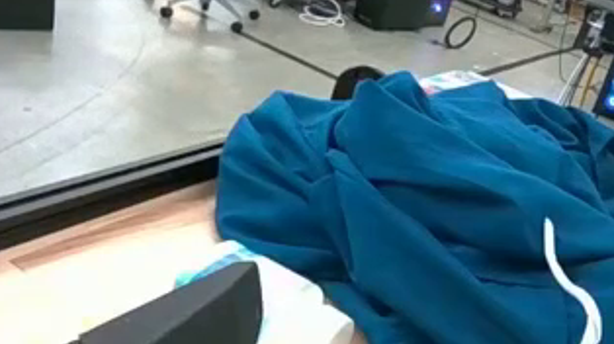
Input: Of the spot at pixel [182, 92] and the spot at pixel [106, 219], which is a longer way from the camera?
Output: The spot at pixel [182, 92]
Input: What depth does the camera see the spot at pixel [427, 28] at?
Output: 17.3 ft
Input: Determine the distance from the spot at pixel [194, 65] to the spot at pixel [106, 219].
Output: 10.0 ft
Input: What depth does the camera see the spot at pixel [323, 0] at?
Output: 16.4 ft
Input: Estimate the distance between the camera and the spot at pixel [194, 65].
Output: 11.1 ft
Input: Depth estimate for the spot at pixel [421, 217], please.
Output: 1.1 ft
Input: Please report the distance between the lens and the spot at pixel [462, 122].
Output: 1.3 ft
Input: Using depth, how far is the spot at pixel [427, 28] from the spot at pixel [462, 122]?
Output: 16.7 ft
